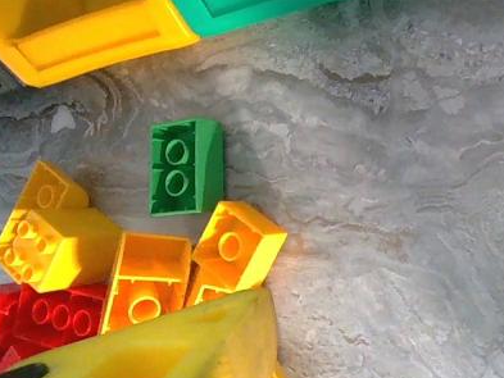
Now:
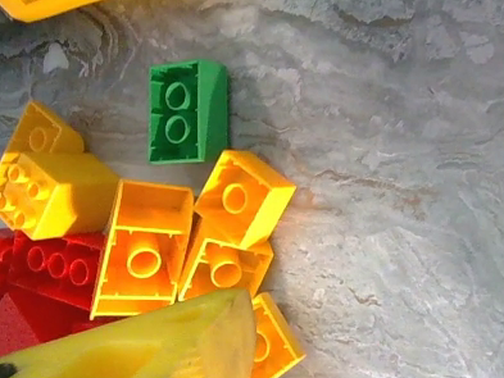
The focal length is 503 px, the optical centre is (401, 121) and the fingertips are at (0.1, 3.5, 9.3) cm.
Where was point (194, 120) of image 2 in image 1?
[192, 173]
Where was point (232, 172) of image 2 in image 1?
[228, 221]
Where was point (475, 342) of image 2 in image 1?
[457, 377]
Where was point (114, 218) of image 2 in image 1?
[117, 269]
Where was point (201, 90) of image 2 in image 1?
[199, 145]
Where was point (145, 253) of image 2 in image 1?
[146, 301]
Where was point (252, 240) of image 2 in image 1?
[246, 285]
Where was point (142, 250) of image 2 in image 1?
[143, 298]
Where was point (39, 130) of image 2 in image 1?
[47, 187]
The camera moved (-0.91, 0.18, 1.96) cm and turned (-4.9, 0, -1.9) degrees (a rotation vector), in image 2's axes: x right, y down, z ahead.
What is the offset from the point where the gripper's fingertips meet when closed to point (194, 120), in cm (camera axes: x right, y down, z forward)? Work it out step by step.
Same point in image 1: (192, 173)
Lens distortion: small
Corrected for the turn = (192, 173) rotated by (4.9, 0, 1.9) degrees = (192, 123)
Disparity in y = 123 - 120 = 3 px, too small to triangulate
Depth ≈ 23.7 cm
Right of the camera = (x - centre x) · depth / focal length = (194 - 401) · 23.7 / 503 = -9.8 cm
Down from the camera = (y - centre y) · depth / focal length = (120 - 121) · 23.7 / 503 = 0.0 cm
Offset = (right, down, depth) - fingertips = (-9.8, 0.0, 23.7) - (0.1, 3.5, 9.3) = (-9.9, -3.5, 14.4) cm
Between the fingers? no
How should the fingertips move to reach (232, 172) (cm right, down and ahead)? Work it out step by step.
Same point in image 1: (228, 221)
Lens distortion: small
Corrected for the turn = (228, 221) rotated by (4.9, 0, 1.9) degrees = (228, 171)
Disparity in x = 228 - 232 = -4 px, too small to triangulate
Depth ≈ 22.6 cm
Right of the camera = (x - centre x) · depth / focal length = (232 - 401) · 22.6 / 503 = -7.6 cm
Down from the camera = (y - centre y) · depth / focal length = (172 - 121) · 22.6 / 503 = 2.3 cm
Offset = (right, down, depth) - fingertips = (-7.6, 2.3, 22.6) - (0.1, 3.5, 9.3) = (-7.7, -1.2, 13.3) cm
Between the fingers? no
